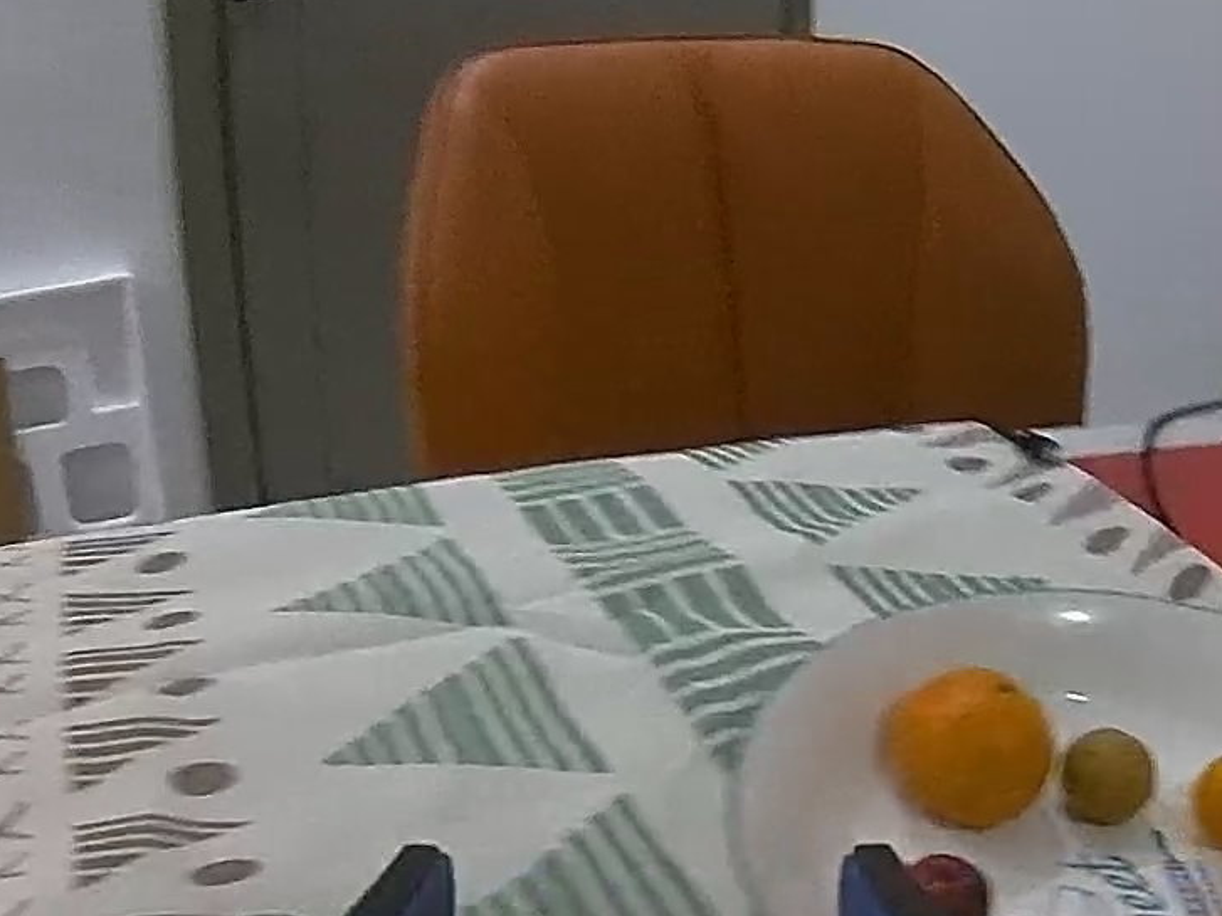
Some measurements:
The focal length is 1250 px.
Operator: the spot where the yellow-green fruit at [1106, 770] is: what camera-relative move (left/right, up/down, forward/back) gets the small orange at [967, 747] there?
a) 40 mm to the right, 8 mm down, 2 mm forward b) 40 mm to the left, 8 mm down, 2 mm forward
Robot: a
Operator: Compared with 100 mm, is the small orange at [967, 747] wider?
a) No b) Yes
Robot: a
